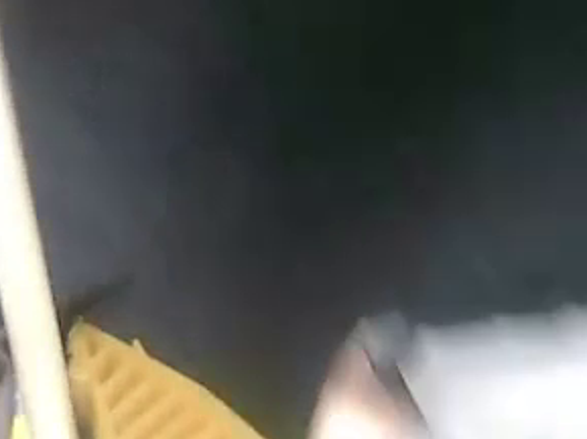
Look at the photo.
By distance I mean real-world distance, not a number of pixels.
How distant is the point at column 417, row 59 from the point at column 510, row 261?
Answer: 4.8 cm
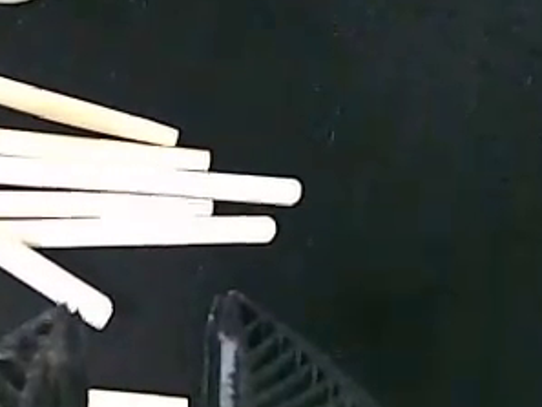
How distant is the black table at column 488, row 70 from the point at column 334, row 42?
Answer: 3.7 cm
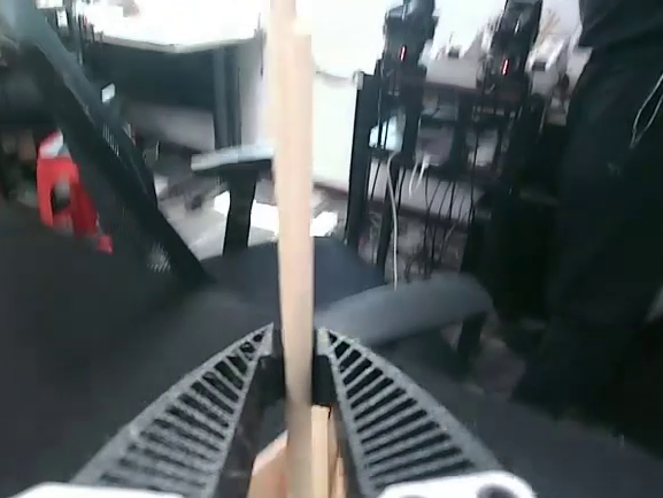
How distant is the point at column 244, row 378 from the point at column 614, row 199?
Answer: 72.4 cm
